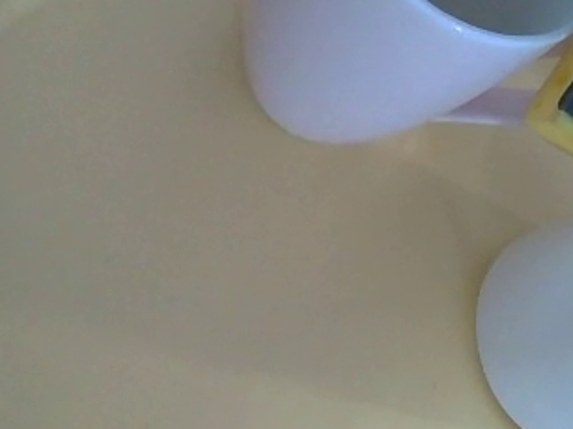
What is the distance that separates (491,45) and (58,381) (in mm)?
145

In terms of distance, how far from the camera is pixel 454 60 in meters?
0.16

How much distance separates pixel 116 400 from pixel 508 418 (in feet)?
0.44

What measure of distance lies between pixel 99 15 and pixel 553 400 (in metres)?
0.19

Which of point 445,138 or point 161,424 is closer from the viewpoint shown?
point 161,424

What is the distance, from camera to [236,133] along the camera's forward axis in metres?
0.25

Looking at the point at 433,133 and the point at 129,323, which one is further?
the point at 433,133

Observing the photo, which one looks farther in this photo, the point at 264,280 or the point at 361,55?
the point at 264,280

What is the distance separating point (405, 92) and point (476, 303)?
10.7 centimetres

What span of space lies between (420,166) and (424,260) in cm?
3.5

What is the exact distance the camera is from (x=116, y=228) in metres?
0.23

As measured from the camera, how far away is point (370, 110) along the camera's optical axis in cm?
19.7

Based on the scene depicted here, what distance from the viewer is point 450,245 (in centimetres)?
26.4

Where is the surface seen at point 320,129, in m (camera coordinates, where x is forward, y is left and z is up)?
(0.223, -0.010, 0.025)

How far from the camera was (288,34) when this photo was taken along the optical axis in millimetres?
192

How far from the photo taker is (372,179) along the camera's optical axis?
0.853 feet

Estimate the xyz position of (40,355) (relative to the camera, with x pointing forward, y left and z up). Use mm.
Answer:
(207, 69, -40)

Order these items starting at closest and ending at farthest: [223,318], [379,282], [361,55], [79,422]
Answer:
[361,55], [79,422], [223,318], [379,282]

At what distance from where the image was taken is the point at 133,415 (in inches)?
8.30

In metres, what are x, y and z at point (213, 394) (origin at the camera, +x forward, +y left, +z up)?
(0.220, 0.022, -0.054)

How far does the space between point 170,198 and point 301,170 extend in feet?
0.15

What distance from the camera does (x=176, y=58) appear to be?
24.7 cm

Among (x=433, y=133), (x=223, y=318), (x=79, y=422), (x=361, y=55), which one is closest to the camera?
(x=361, y=55)
